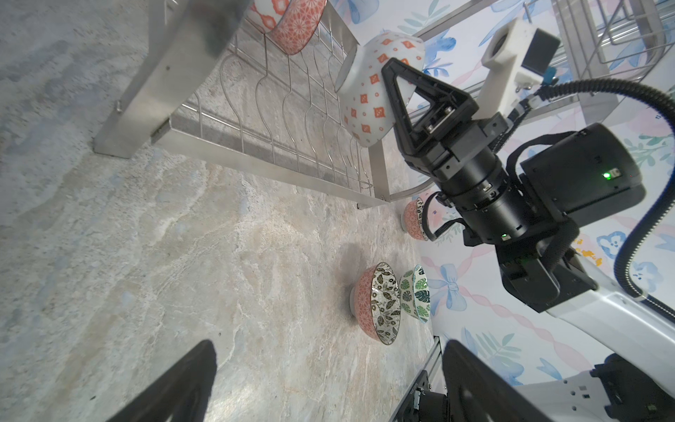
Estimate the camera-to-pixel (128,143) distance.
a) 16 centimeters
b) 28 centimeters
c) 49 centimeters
a) 16 centimeters
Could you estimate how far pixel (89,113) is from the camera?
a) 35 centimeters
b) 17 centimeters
b) 17 centimeters
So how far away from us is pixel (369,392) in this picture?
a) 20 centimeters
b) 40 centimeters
b) 40 centimeters
